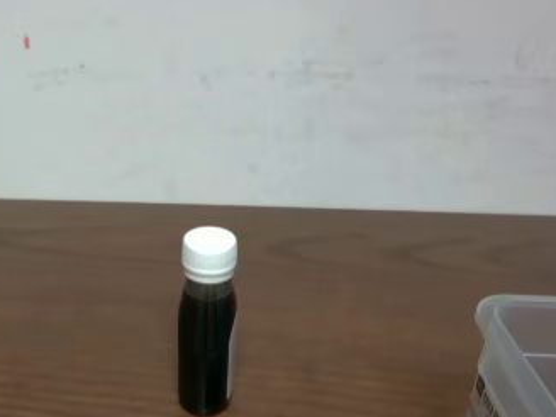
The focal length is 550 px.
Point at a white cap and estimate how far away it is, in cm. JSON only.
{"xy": [211, 244], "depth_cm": 29.1}
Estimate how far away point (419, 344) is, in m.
0.407
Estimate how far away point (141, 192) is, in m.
0.619
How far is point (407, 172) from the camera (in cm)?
58.4
